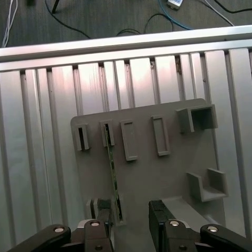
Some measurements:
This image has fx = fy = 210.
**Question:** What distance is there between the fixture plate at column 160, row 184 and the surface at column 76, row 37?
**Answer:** 107.6 cm.

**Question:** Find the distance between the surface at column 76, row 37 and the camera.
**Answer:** 115.2 cm.

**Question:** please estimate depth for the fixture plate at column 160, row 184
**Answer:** 31.0 cm.

